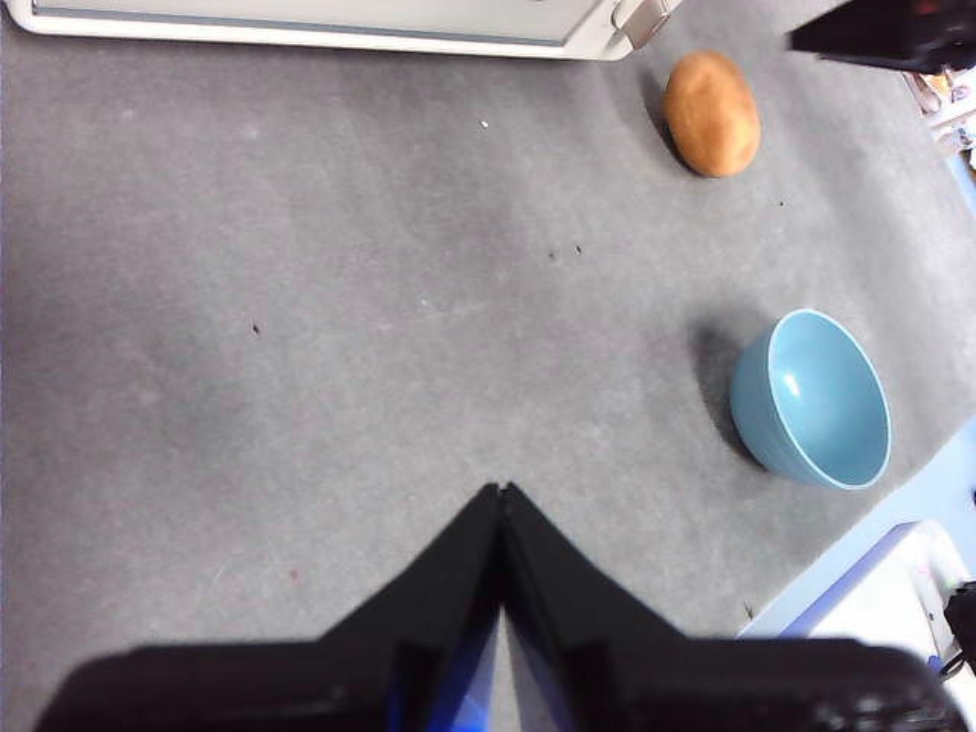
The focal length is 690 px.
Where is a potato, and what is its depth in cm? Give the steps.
Position in the image: (709, 105)
Opposite edges: (688, 56), (735, 173)
Apparent size = sqrt((735 - 688)^2 + (173 - 56)^2) = 126 px
Real size: about 9.3 cm
Depth = focal length * real size / apparent size = 690 * 9.3 / 126 = 50.9 cm
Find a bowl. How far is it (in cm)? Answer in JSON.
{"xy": [812, 418], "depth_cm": 50.1}
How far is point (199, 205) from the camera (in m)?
0.32
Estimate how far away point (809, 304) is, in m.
0.57
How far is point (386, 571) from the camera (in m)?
0.32
